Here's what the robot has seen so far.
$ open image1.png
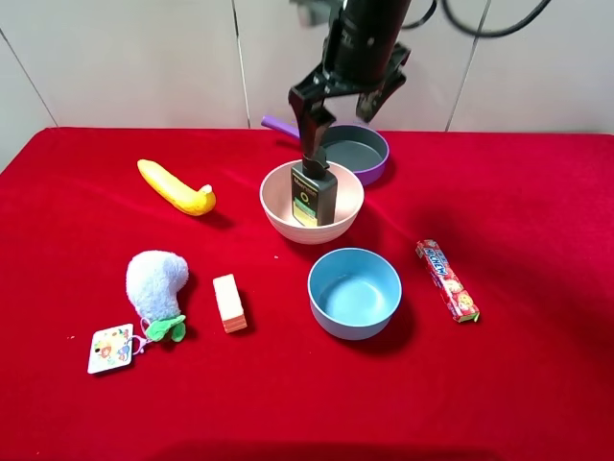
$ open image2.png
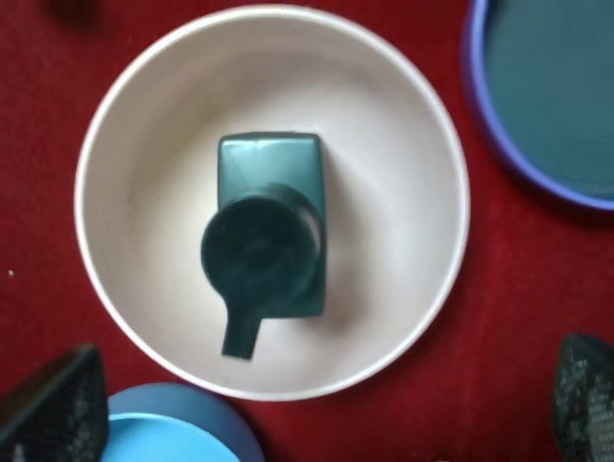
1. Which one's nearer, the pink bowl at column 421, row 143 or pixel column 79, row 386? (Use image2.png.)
pixel column 79, row 386
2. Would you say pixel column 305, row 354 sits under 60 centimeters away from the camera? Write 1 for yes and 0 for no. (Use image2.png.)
1
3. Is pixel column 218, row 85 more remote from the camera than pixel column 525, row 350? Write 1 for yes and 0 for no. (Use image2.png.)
0
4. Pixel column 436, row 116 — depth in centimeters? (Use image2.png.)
22.0
